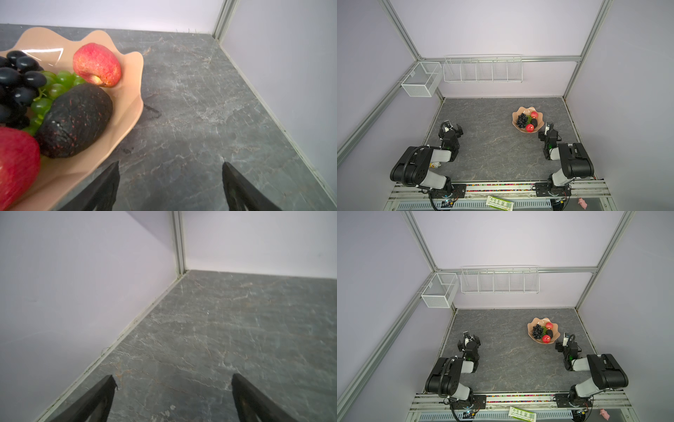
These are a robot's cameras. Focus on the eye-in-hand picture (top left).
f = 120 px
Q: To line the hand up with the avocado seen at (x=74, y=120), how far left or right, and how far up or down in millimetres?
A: Left by 90 mm / up by 21 mm.
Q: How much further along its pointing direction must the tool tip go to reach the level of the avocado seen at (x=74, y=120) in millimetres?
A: 33 mm.
